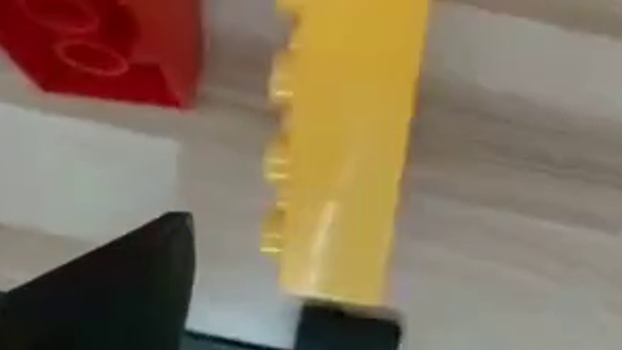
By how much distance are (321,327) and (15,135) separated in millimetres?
84

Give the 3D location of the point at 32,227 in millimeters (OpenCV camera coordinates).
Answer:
(-67, 12, 172)

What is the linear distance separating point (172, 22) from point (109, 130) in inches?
1.67

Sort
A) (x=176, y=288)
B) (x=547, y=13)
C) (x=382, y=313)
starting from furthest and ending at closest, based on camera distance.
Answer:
1. (x=382, y=313)
2. (x=547, y=13)
3. (x=176, y=288)

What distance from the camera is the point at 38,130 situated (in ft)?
0.517

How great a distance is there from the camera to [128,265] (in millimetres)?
88

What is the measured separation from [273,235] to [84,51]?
46 millimetres

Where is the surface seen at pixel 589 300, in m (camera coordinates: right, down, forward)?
(0.067, 0.030, 0.159)

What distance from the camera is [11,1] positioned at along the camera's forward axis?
10.8 cm

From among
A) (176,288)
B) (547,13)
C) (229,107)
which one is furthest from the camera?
(229,107)

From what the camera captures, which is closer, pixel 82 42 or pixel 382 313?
pixel 82 42

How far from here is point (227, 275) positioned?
0.171 m

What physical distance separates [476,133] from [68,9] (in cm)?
8.2

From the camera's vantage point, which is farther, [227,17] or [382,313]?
[382,313]

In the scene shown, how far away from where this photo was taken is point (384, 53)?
0.335 ft

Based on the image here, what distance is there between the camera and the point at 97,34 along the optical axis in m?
0.114

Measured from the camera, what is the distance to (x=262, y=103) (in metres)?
0.146

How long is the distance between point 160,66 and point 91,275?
4.9 centimetres

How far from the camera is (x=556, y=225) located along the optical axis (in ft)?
0.491

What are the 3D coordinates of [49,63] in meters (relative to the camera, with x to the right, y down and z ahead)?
(-0.048, -0.021, 0.129)

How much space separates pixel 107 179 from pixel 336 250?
0.066 metres

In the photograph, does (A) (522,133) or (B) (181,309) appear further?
(A) (522,133)

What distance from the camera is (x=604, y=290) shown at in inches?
6.17
